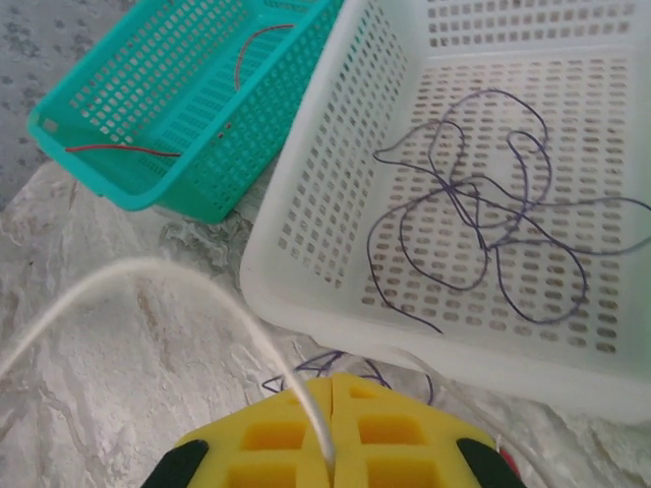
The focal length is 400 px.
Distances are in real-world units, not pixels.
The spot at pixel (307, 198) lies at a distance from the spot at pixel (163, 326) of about 20 cm.
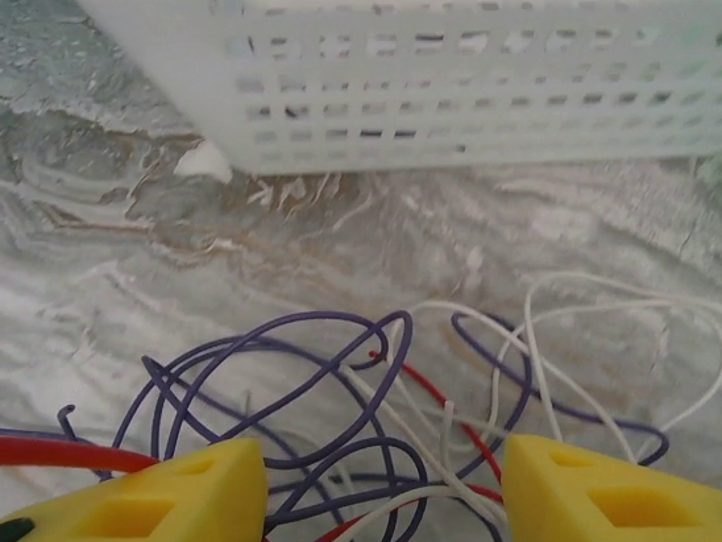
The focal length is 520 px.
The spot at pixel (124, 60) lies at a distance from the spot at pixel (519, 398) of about 20 cm.
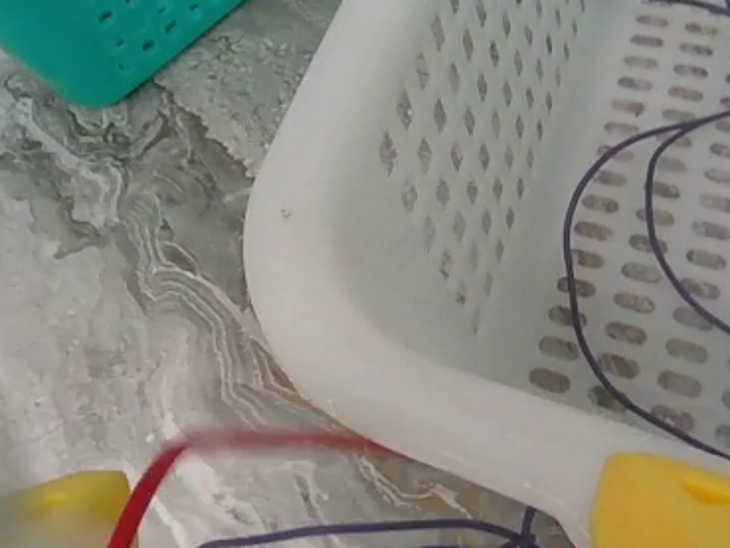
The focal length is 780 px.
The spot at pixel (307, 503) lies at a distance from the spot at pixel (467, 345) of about 6 cm.
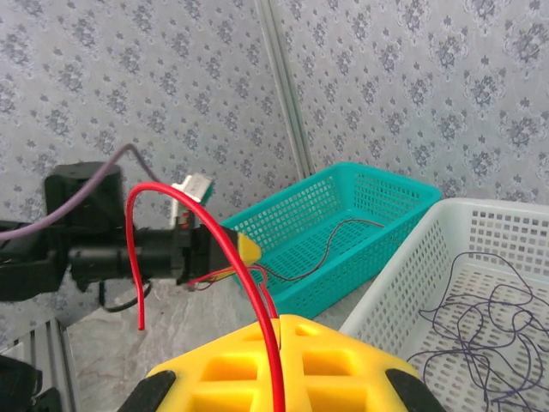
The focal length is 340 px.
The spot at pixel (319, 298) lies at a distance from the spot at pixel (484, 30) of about 47 cm.
